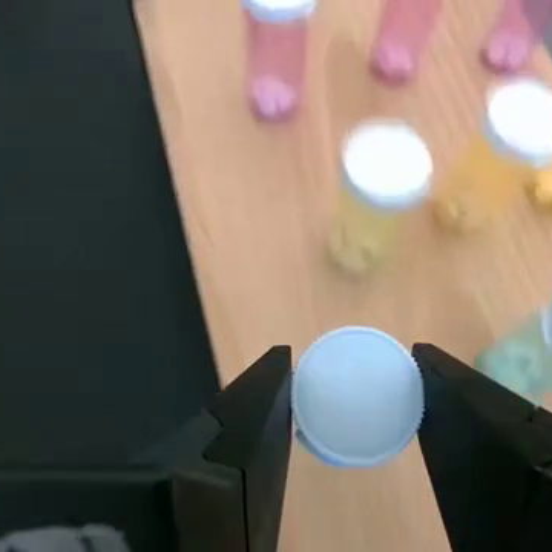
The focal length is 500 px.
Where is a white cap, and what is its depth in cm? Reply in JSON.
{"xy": [358, 397], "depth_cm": 9.3}
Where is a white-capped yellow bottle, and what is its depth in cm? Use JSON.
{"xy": [515, 147], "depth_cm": 15.6}
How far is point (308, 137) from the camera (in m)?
0.223
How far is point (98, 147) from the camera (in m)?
0.264
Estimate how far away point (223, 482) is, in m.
0.050
